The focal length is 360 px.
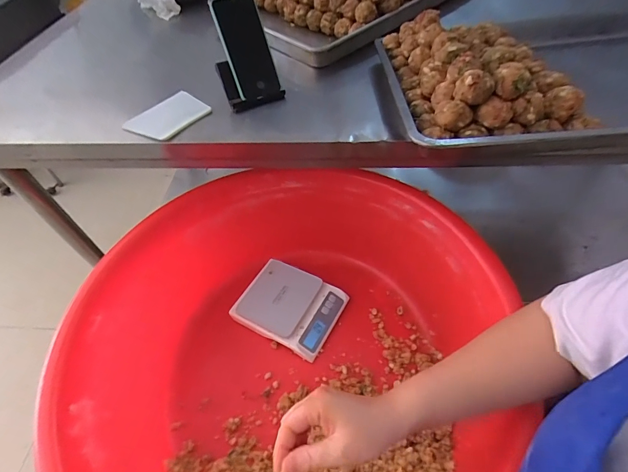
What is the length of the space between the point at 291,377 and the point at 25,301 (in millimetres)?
1096

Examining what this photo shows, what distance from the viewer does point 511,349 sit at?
39.1 cm

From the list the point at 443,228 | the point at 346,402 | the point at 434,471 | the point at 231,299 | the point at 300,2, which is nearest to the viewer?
the point at 346,402

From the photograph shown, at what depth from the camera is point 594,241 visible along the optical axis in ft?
3.629

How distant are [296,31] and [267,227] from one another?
45.1 centimetres

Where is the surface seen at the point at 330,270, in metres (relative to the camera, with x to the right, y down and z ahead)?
(0.036, 0.074, 0.777)

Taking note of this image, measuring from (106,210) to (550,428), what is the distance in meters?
1.776

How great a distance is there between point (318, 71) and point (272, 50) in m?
0.128

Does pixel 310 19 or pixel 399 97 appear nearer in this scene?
pixel 399 97

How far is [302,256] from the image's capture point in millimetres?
788

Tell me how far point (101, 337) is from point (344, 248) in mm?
471

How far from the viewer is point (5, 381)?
1089mm

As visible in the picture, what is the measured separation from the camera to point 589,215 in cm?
116.8

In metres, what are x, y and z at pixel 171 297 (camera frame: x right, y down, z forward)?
(-0.266, 0.114, 0.670)

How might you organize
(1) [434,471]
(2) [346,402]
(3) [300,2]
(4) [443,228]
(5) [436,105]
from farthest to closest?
(3) [300,2]
(4) [443,228]
(5) [436,105]
(1) [434,471]
(2) [346,402]

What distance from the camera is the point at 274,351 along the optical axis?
66.6 cm

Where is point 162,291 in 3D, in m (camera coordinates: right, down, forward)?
(-0.277, 0.102, 0.655)

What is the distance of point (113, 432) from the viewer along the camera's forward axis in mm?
485

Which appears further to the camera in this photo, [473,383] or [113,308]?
[113,308]

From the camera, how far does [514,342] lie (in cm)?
39.6

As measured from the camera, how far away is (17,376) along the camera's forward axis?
1097 millimetres

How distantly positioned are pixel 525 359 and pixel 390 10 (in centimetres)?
76.5

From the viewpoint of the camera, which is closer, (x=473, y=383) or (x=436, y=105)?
(x=473, y=383)
